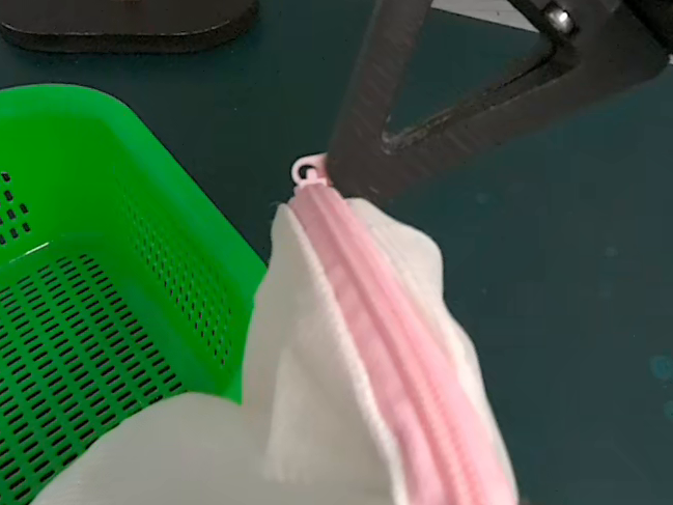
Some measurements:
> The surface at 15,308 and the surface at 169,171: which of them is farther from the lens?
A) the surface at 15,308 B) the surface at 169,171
A
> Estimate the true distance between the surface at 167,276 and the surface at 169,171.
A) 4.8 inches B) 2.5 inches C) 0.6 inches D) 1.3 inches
B
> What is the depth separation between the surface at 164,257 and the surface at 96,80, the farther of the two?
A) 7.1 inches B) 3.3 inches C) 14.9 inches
A
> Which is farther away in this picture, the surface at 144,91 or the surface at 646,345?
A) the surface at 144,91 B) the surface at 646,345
A
